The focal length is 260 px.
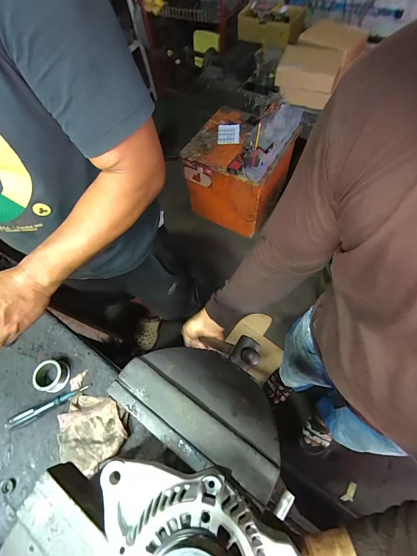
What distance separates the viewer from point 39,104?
12.24 inches

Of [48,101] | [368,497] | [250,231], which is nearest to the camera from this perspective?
[48,101]

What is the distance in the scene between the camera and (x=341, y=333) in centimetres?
35.0

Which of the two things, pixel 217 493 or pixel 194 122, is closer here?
pixel 217 493

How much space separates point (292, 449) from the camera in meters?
1.08

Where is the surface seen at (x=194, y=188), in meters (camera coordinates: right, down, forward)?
(-0.079, -0.507, 1.496)

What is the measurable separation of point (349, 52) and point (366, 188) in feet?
5.29

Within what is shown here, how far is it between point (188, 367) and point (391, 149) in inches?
11.71

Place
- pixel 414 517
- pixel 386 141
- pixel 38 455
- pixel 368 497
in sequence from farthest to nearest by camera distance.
pixel 368 497
pixel 38 455
pixel 414 517
pixel 386 141

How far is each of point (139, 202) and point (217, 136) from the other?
1129mm

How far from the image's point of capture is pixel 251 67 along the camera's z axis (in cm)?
146.1

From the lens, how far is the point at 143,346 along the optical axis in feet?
4.30

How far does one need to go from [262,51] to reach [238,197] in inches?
34.21

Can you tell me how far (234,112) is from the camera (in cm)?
145.0

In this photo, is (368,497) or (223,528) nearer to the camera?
(223,528)

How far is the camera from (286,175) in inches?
56.46

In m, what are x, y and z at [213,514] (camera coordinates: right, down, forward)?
(0.004, 0.189, 0.211)

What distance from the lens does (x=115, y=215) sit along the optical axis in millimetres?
414

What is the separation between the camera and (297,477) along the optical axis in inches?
40.57

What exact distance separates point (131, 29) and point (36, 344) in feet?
6.25

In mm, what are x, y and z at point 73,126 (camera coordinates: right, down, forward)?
(-167, -189, 328)

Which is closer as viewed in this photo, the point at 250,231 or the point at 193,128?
the point at 250,231

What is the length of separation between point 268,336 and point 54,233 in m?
1.12
